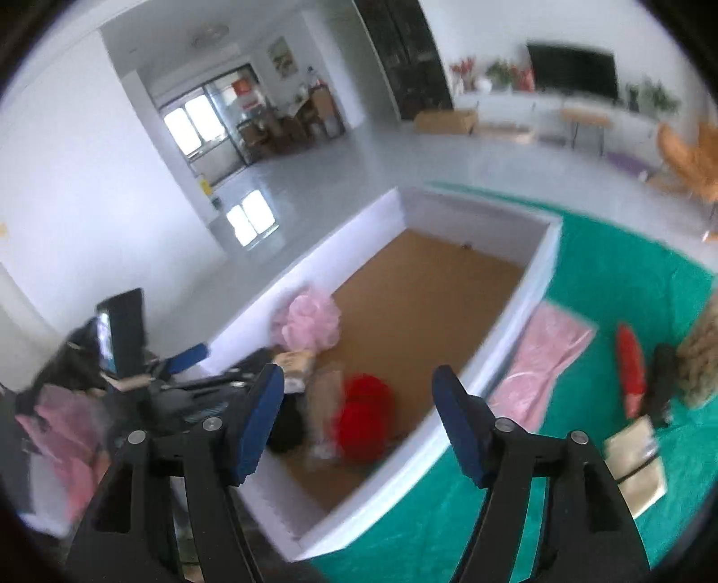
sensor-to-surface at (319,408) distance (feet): 1.0
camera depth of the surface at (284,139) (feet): 12.4
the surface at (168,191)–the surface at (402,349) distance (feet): 6.7
